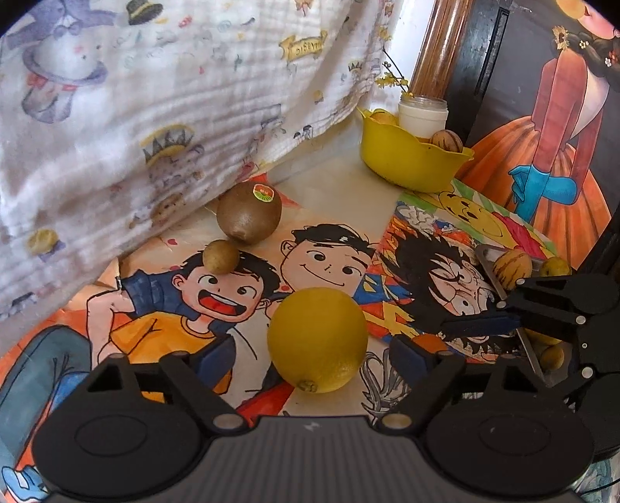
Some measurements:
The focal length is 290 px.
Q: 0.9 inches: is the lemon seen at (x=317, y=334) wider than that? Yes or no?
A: yes
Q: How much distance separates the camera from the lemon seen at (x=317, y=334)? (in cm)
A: 12.9 centimeters
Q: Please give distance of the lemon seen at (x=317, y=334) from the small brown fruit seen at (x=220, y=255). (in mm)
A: 107 millimeters
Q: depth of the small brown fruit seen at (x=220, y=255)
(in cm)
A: 20.1 centimeters
